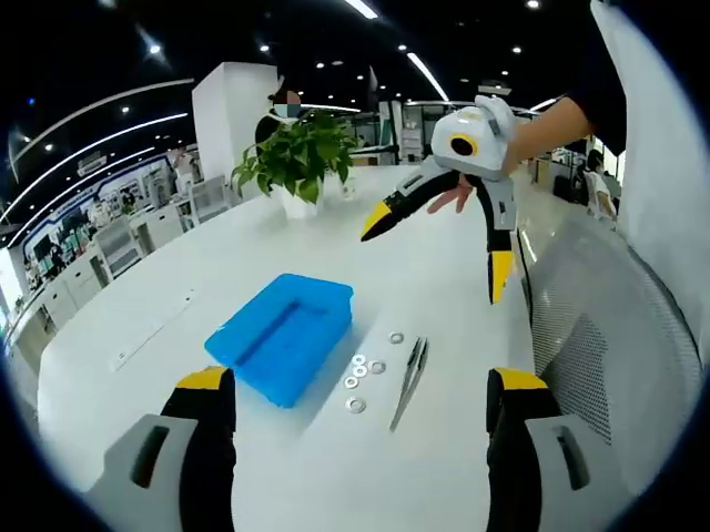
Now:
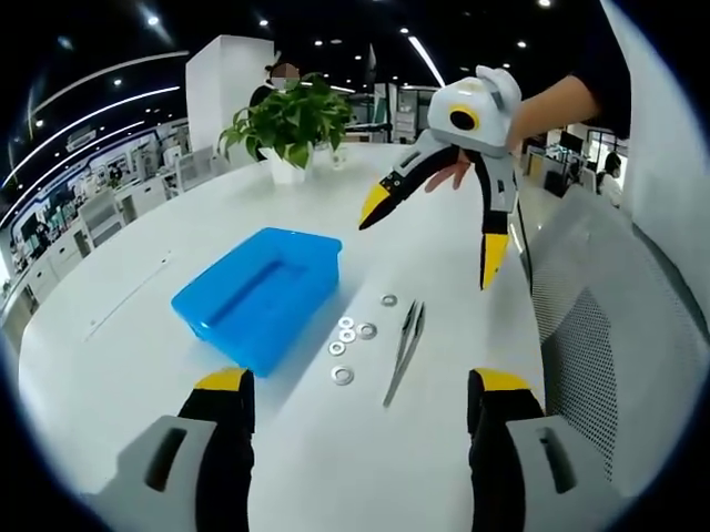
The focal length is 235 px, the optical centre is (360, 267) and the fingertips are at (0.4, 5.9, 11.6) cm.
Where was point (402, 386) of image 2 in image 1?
[407, 413]
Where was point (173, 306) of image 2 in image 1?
[206, 349]
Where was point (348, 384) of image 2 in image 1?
[361, 412]
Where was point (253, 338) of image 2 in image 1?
[278, 375]
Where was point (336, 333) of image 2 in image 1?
[350, 369]
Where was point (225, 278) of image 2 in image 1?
[250, 323]
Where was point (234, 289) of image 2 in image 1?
[258, 331]
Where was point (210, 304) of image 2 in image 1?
[237, 345]
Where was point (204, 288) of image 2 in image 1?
[232, 332]
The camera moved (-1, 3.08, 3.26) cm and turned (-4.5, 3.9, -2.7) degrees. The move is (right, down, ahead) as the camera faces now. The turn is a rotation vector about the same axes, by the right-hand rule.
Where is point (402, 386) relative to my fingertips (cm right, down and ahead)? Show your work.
Same point in image 1: (407, 413)
Lens distortion: too large to triangulate
Depth by eye ≈ 17.2 cm
Right of the camera ≈ 3.5 cm
Down from the camera ≈ 9.8 cm
From the fingertips = (right, down, depth) - fingertips = (3.5, 9.8, 17.2) - (0.4, 5.9, 11.6) = (3.1, 3.9, 5.6) cm
Between the fingers? no
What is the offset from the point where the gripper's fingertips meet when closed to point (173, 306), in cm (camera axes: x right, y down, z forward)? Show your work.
Same point in image 1: (206, 349)
Lens distortion: too large to triangulate
Depth by eye ≈ 17.2 cm
Right of the camera ≈ -18.0 cm
Down from the camera ≈ 3.8 cm
From the fingertips = (right, down, depth) - fingertips = (-18.0, 3.8, 17.2) - (0.4, 5.9, 11.6) = (-18.4, -2.1, 5.6) cm
Between the fingers? no
